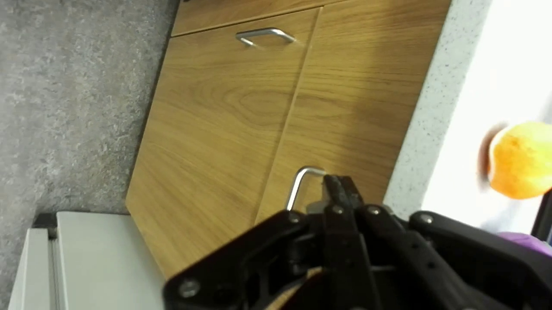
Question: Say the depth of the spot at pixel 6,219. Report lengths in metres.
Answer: Looks like 0.822 metres.

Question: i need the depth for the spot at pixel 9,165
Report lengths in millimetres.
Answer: Its depth is about 801 millimetres.

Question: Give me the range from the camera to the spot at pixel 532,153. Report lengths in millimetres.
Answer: Approximately 206 millimetres.

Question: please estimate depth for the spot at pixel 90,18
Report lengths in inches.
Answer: It's about 32.3 inches away.

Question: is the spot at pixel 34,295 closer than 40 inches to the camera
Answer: yes

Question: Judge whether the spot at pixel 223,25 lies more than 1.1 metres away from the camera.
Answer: no

